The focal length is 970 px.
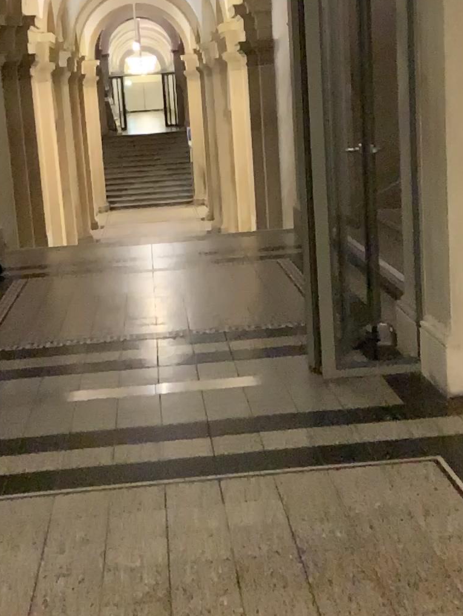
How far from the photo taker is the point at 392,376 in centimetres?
470

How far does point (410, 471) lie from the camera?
11.8 ft

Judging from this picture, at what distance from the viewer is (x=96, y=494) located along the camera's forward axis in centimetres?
356

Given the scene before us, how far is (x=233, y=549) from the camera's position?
309 centimetres

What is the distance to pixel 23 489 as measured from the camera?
3642 mm

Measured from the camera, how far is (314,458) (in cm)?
379
